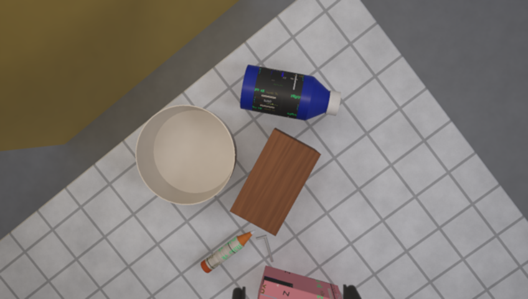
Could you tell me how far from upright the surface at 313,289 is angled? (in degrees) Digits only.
0
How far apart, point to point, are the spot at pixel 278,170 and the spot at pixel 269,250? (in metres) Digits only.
0.147
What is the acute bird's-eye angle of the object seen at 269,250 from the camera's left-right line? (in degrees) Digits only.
74
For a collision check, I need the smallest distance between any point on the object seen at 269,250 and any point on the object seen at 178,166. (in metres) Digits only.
0.085
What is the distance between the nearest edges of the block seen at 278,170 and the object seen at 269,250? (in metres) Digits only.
0.028
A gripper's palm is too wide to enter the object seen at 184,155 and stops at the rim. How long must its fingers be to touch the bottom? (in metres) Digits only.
0.050
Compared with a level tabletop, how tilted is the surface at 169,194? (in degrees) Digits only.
86
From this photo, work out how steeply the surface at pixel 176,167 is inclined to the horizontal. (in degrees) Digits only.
0
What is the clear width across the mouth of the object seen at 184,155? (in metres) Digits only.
0.120
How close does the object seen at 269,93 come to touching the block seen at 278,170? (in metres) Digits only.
0.016
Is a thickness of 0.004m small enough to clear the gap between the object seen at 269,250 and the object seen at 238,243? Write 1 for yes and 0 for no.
1
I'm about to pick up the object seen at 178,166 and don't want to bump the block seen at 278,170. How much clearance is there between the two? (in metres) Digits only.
0.019
